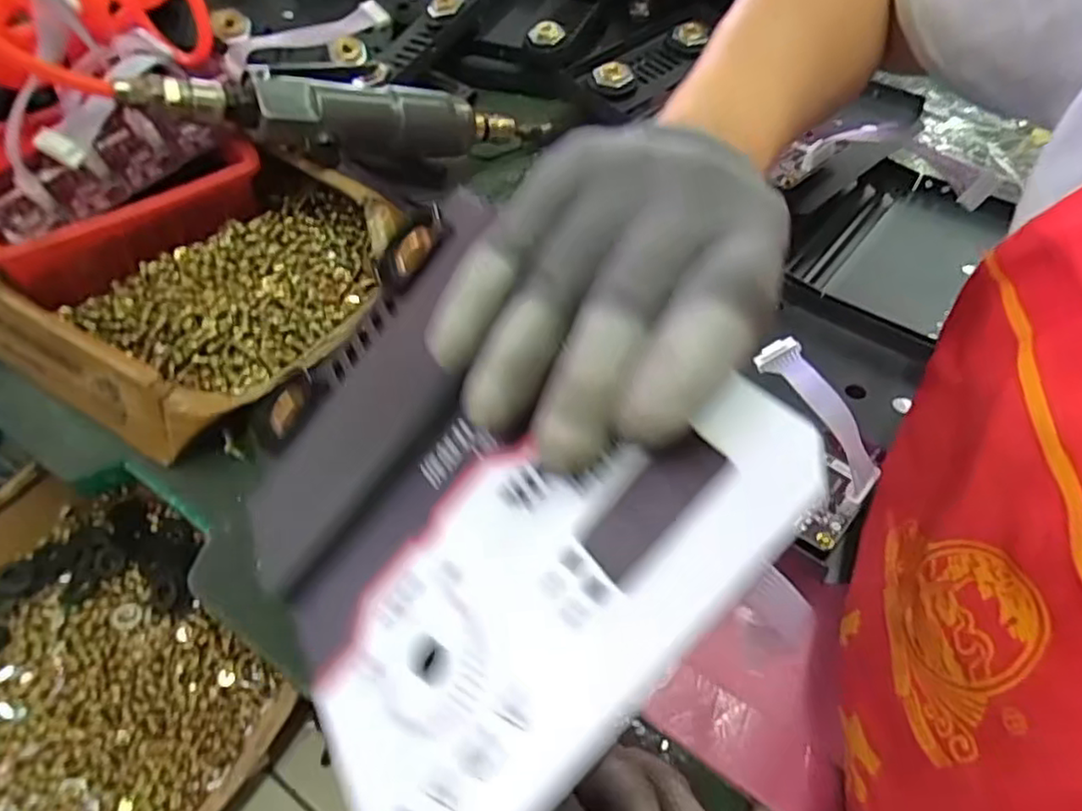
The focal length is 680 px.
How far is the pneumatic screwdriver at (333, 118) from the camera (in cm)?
42.6
